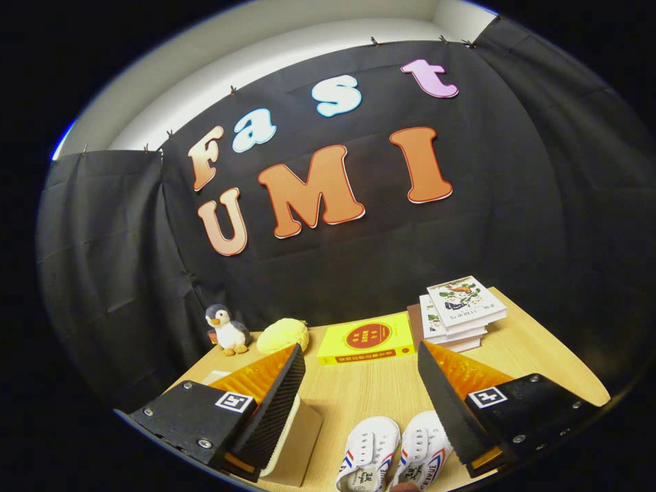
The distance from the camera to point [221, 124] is 891 mm.
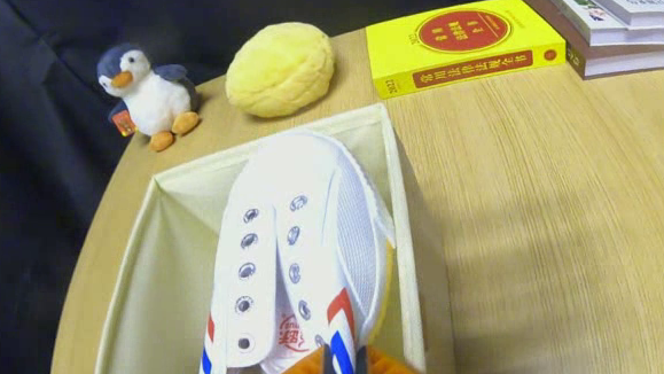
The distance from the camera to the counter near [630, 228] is 249 mm.
